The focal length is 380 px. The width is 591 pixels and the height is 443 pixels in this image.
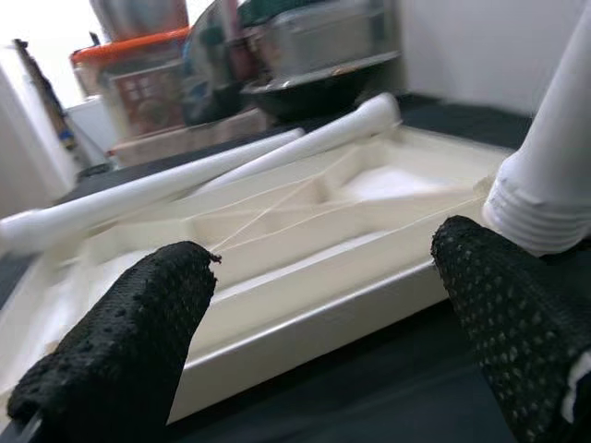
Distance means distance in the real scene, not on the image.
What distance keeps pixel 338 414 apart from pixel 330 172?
0.270m

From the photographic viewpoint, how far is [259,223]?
0.344m

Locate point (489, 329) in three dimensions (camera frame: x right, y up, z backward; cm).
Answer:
(3.9, -2.2, -7.7)

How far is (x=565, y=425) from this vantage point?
0.059 m

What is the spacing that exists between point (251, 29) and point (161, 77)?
31.4cm

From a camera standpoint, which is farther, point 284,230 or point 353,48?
point 353,48

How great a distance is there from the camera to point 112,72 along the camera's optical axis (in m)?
1.031

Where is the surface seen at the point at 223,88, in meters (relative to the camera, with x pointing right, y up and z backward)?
(-0.225, 0.400, -1.103)

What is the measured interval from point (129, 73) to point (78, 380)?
1.162 meters

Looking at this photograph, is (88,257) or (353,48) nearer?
(88,257)

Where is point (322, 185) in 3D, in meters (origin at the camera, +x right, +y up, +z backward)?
(0.024, 0.041, -0.404)

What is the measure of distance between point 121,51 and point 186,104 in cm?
21.5

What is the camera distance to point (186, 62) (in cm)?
104.7

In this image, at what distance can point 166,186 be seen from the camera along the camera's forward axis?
1.406 feet

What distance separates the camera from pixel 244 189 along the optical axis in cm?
43.3

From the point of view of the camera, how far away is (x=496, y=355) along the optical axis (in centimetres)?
7.4

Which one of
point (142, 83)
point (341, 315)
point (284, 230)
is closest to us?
point (341, 315)

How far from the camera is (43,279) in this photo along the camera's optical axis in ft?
1.203

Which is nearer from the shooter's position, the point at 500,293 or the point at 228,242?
the point at 500,293

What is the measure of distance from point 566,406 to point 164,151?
3.802 feet

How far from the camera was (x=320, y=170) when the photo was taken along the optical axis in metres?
0.452

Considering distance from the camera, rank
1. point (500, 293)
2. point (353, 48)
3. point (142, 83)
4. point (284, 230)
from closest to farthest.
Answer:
point (500, 293) → point (284, 230) → point (353, 48) → point (142, 83)

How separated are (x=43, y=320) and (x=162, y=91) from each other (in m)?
0.897
